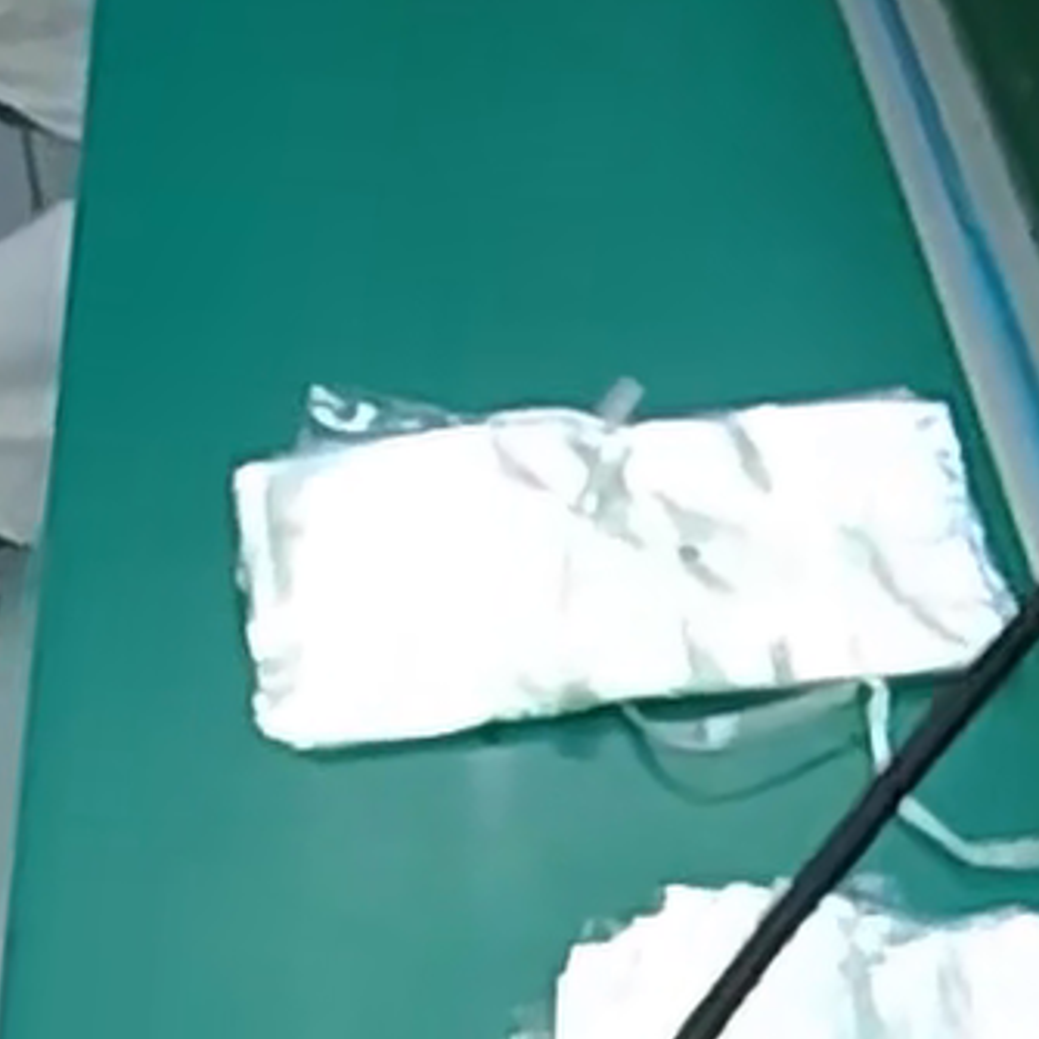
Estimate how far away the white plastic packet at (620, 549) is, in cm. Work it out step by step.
Edges: (242, 608), (979, 514)
Physical size ≈ 21.9 cm
Apparent size = √((979 - 242)² + (608 - 514)²) = 743 px
Focal length ≈ 2340 px
Depth = focal length × physical size / apparent size = 2340 × 21.9 / 743 = 69.0 cm
